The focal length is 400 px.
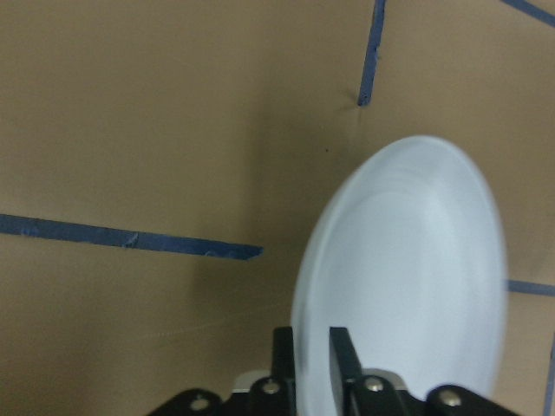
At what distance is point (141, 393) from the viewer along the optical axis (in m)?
0.232

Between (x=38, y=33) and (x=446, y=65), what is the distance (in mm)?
271

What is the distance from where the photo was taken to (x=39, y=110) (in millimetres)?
218

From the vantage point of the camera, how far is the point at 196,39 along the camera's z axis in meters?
0.244

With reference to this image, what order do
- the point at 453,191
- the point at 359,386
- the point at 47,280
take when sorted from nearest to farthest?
the point at 359,386 → the point at 47,280 → the point at 453,191

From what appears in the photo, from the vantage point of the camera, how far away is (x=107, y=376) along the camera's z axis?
0.744ft

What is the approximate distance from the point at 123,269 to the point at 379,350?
15.5cm

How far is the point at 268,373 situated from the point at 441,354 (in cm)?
16.4

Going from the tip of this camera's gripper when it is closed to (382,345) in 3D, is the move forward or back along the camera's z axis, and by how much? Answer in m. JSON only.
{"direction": "forward", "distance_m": 0.073}

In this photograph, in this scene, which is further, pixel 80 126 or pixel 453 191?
pixel 453 191

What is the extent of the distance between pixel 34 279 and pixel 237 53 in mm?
176

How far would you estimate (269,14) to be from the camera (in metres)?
0.260

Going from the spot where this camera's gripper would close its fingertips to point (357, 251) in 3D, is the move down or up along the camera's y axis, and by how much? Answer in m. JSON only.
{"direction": "up", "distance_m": 0.034}

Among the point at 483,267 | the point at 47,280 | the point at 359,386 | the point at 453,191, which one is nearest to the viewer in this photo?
the point at 359,386

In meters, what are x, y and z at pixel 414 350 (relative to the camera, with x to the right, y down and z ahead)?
(0.080, 0.086, 0.240)

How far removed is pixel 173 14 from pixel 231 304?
7.07 inches

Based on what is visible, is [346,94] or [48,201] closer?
[48,201]

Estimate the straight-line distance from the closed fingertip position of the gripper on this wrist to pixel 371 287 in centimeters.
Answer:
8.0

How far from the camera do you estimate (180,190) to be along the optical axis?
0.789 ft

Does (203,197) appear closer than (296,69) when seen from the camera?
Yes

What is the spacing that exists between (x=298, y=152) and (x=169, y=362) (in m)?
0.152

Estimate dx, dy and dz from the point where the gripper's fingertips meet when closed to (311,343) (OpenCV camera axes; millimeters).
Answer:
(3, 7, 32)

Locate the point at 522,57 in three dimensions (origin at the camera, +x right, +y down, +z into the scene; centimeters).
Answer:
(19.7, -12.3, 32.7)

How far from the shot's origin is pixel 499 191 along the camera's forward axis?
0.317 meters

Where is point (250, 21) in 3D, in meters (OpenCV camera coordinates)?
(-0.020, -0.119, 0.256)

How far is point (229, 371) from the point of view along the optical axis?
0.247 m

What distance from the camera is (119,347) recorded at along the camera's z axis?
22.9 centimetres
